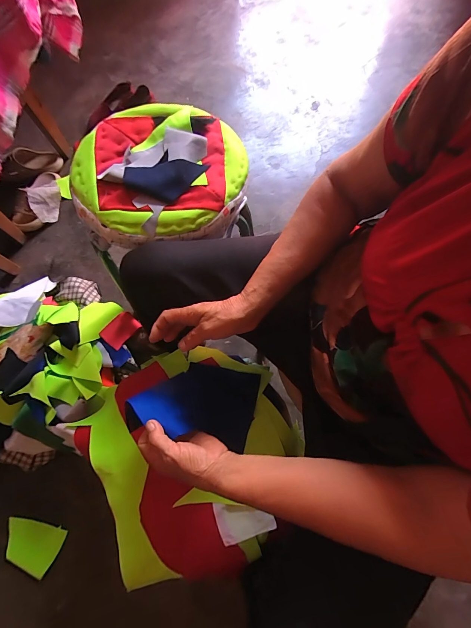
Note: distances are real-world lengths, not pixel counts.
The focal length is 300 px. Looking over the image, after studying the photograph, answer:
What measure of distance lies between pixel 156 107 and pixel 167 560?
2.421 ft

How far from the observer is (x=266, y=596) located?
0.391m

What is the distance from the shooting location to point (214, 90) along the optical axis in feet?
4.025

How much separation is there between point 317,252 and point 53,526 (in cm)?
85.8

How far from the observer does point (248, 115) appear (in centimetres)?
112.0

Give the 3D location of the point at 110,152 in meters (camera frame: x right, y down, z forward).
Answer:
(-0.216, -0.279, 0.506)

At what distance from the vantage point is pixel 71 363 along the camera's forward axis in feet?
2.289

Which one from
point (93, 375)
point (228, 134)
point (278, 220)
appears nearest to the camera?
point (228, 134)

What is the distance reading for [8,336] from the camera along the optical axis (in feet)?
2.400

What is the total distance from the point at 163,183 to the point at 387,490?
486mm

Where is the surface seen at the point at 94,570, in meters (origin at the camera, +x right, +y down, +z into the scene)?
(-0.319, 0.578, 0.684)

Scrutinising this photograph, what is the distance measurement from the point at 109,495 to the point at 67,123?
1.474 meters

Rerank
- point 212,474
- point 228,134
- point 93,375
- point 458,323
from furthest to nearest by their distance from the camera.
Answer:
point 93,375
point 228,134
point 212,474
point 458,323

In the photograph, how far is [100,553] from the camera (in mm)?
694

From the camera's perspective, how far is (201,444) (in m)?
0.396

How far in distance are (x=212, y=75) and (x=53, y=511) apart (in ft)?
5.287

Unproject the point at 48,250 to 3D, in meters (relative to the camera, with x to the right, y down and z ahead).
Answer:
(-0.611, -0.210, 0.961)

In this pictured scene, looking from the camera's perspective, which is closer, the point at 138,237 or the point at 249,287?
the point at 249,287

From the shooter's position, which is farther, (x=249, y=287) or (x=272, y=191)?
(x=272, y=191)

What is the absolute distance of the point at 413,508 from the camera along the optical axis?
0.898ft

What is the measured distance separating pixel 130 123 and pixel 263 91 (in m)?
0.908

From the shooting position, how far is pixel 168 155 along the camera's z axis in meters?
0.475
